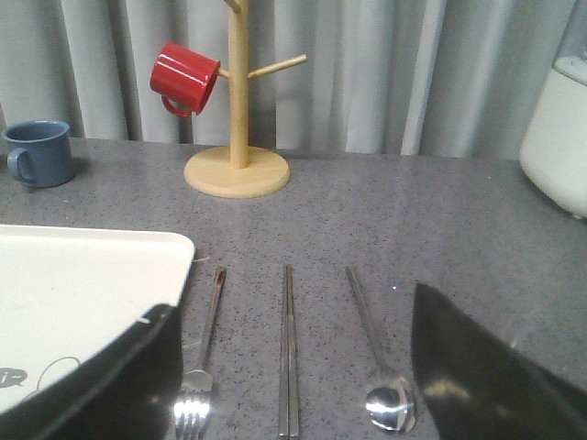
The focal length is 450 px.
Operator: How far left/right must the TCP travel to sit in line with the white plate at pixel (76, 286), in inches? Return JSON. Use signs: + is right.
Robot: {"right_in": -8.0}
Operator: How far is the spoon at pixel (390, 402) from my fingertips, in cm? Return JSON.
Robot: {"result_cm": 25.7}
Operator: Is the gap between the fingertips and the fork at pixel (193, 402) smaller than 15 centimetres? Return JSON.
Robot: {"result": false}
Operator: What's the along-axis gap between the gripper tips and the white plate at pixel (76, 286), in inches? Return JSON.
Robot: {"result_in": 10.6}
